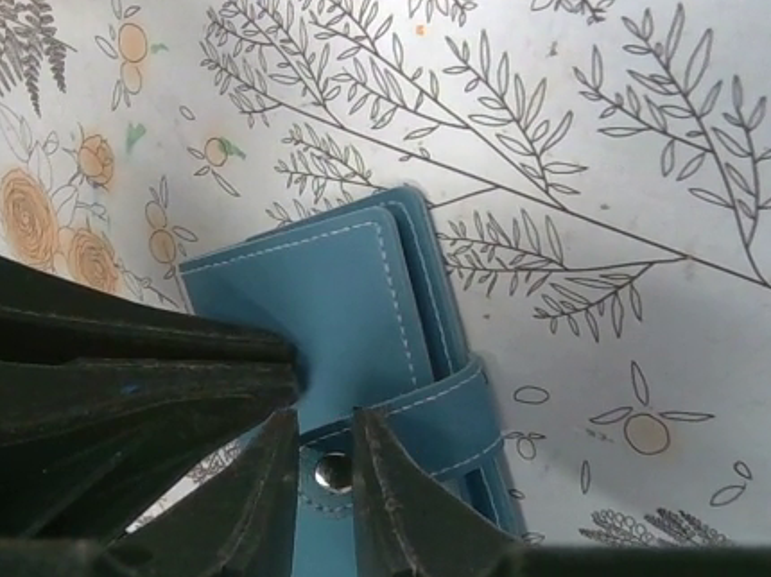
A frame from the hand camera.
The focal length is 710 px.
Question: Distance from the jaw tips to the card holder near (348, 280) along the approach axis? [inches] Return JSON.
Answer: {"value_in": 1.3}

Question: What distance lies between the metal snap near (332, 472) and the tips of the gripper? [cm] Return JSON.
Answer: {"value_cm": 2.7}

